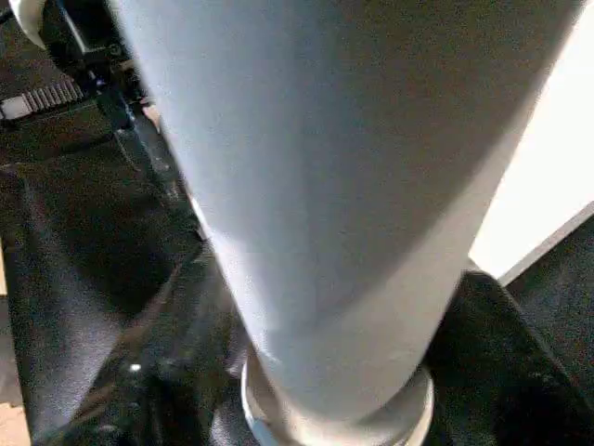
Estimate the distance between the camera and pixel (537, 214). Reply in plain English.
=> From the viewpoint of this photo, pixel (537, 214) is 19.8 cm away.
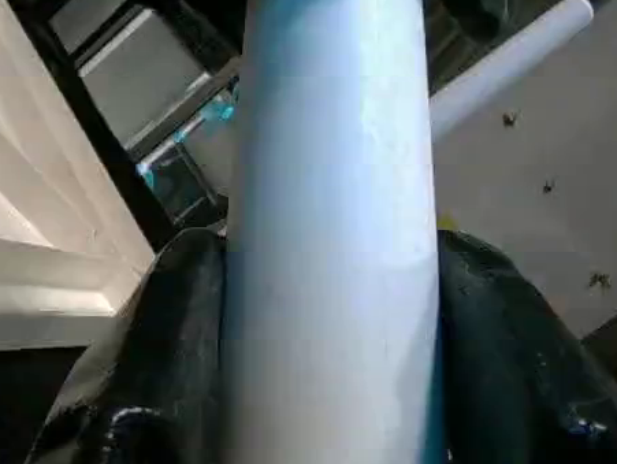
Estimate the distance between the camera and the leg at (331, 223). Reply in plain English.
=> From the viewpoint of this photo, the leg at (331, 223) is 8.4 cm away.
